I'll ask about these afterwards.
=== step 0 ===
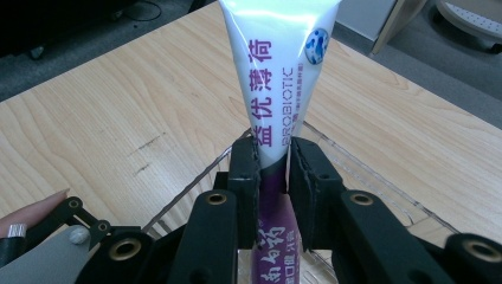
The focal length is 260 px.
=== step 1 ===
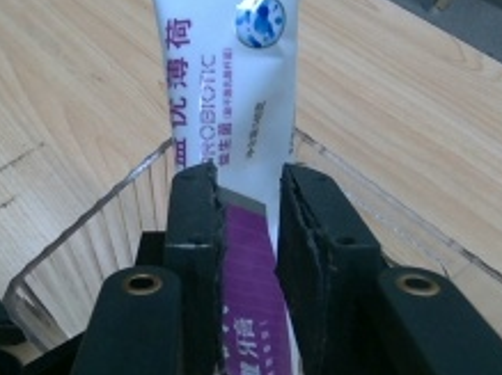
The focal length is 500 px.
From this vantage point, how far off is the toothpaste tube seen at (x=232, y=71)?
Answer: 12.0 cm from the camera.
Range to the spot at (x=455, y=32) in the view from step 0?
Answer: The spot at (x=455, y=32) in the view from step 0 sits about 143.4 cm away.
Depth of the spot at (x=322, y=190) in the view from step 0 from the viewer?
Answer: 7.6 cm.
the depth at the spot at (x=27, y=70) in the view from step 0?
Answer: The spot at (x=27, y=70) in the view from step 0 sits about 113.9 cm away.
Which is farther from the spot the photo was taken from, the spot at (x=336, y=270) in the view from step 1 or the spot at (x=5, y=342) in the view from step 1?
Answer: The spot at (x=5, y=342) in the view from step 1 is further.
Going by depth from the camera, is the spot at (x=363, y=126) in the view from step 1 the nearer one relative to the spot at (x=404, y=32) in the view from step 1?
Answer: Yes.
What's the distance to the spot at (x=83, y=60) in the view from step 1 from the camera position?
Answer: The depth is 30.6 cm.
